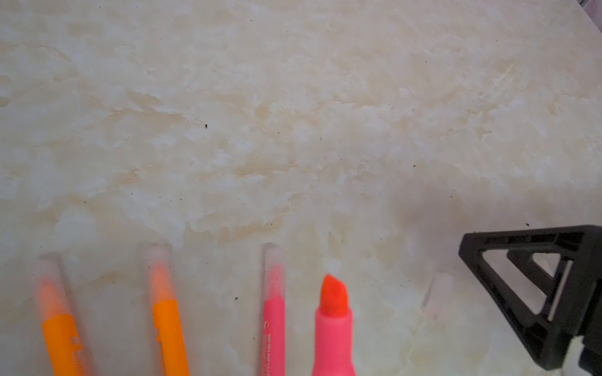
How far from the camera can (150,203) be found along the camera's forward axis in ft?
0.869

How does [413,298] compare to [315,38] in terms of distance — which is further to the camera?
[315,38]

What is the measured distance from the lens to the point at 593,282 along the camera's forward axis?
0.436ft

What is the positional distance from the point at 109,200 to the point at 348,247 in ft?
0.600

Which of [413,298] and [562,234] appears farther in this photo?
[413,298]

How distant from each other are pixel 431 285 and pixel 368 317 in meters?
0.065

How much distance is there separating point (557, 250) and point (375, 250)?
0.145 metres

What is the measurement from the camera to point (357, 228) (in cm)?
28.9

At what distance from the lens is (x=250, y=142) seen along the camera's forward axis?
310mm

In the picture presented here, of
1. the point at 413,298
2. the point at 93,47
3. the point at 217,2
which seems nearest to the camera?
the point at 413,298

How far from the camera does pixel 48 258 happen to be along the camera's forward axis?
234 millimetres

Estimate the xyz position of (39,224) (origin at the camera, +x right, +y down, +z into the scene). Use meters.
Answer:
(-0.174, 0.024, 0.243)

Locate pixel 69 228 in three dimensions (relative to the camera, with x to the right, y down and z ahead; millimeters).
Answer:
(-156, 26, 246)

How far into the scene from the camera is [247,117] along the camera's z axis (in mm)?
322

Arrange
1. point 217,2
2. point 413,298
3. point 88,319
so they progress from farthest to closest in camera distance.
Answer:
point 217,2 → point 413,298 → point 88,319

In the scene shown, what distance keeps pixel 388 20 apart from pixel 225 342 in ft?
1.323

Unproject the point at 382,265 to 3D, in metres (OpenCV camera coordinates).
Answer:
(0.069, 0.061, 0.277)

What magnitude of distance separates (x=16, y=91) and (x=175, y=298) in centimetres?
20.3

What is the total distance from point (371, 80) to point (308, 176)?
148mm

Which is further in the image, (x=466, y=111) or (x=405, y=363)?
(x=466, y=111)

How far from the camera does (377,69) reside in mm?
393

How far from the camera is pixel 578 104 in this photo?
449 millimetres

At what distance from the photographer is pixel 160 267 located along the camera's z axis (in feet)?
0.776
